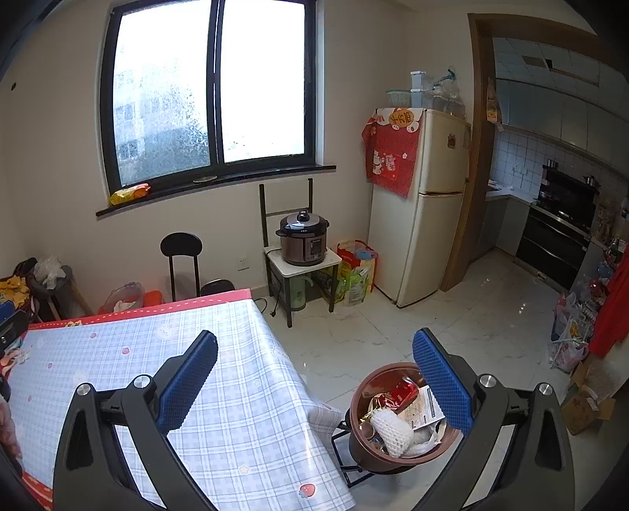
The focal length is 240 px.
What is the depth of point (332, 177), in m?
1.628
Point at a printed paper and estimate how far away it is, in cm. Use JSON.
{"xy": [427, 409], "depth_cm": 42.9}
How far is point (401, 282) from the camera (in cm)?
160.4
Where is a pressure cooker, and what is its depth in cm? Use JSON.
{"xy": [303, 240], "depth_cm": 129.1}
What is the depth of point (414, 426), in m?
0.418
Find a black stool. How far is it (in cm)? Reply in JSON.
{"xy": [182, 252], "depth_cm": 104.7}
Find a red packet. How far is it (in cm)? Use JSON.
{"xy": [403, 393], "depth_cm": 47.9}
